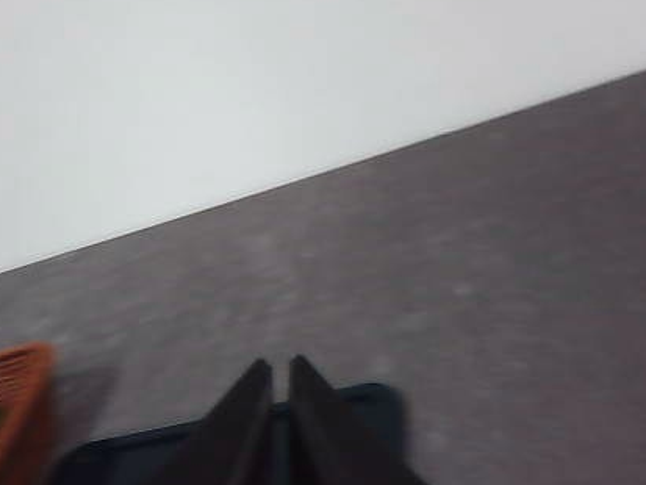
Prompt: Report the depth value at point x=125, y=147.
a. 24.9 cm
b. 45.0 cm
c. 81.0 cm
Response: c

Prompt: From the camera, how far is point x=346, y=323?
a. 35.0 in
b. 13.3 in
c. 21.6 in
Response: c

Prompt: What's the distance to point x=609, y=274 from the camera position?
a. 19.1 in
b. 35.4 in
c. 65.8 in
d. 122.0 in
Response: a

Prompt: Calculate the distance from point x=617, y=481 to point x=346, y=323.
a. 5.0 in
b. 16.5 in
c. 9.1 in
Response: c

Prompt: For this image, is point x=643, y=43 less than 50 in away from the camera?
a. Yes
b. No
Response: a

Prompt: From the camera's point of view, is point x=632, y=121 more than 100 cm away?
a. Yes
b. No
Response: b

